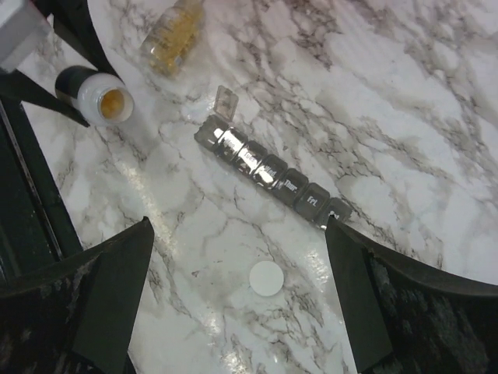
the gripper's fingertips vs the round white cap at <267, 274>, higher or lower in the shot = higher
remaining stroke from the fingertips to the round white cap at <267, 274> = 7 centimeters
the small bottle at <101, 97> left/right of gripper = left
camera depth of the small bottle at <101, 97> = 27 centimeters
